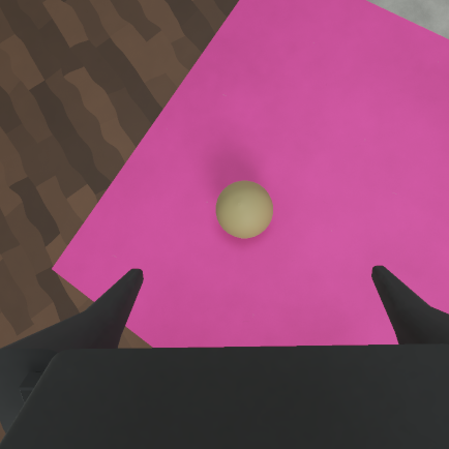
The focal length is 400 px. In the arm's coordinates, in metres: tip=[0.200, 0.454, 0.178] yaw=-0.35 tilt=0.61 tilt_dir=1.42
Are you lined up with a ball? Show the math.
Ball: at (244, 209)
Going straight down, the gripper lands at: (282, 274)
Gap right in the image ≈ -0.021 m
Gap up in the image ≈ 0.044 m
Image right, in the arm's axes = (cos(yaw), sin(yaw)) = (cos(-0.35), sin(-0.35)) = (0.939, -0.343)
Image up, in the arm's axes = (-sin(yaw), cos(yaw)) = (0.343, 0.939)
Move = gap right · image right + gap up · image up = -0.021 · (0.939, -0.343) + 0.044 · (0.343, 0.939) = (-0.005, 0.049) m
Goal = tip + move = (0.200, 0.454) + (-0.005, 0.049) = (0.195, 0.503) m
Length of the move = √((-0.005)² + 0.049²) = 0.049 m
Lined up (within 0.02 m)? 0.049 ≥ 0.02, so no
